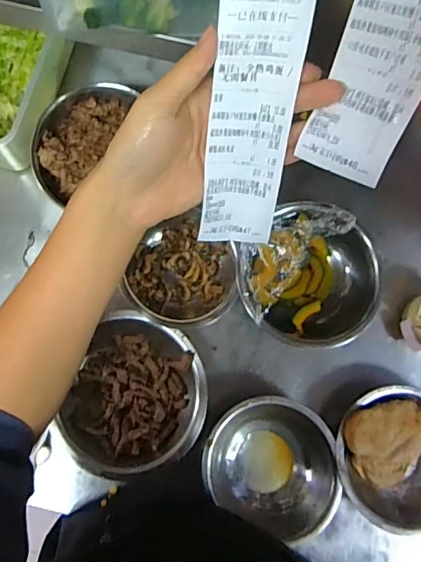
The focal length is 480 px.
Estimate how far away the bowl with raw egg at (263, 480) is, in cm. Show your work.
Edges: (287, 398), (287, 545)
True size ≈ 18.6 cm
Apparent size = 545 - 398 = 147 px
Distance = focal length * true size / apparent size = 480 * 18.6 / 147 = 60.7 cm
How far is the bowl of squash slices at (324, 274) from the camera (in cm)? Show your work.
Edges: (309, 201), (309, 346)
True size ≈ 19.8 cm
Apparent size = 346 - 201 = 145 px
Distance = focal length * true size / apparent size = 480 * 19.8 / 145 = 65.5 cm
